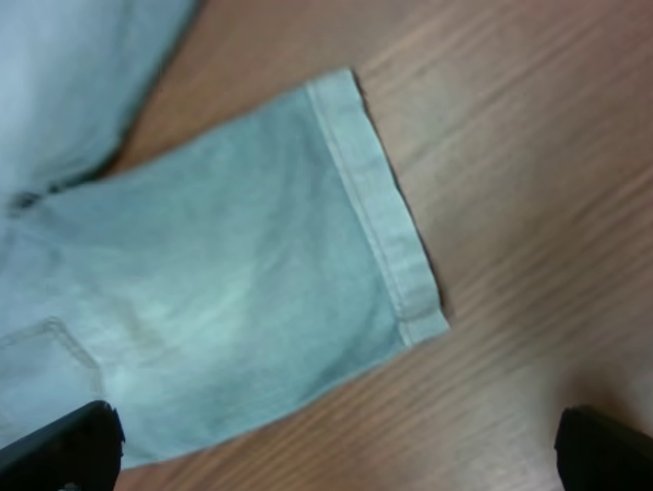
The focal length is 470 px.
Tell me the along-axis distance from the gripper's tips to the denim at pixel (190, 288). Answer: ~269 mm
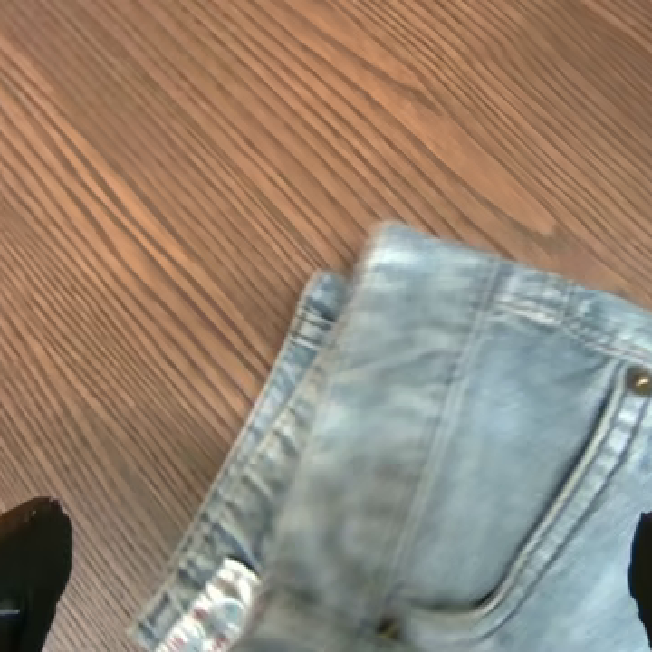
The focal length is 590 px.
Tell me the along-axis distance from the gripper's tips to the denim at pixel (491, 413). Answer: ~121 mm
